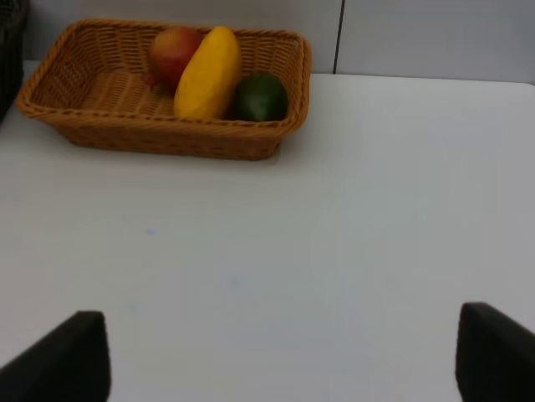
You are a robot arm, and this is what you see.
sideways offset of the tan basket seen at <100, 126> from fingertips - left: 16cm
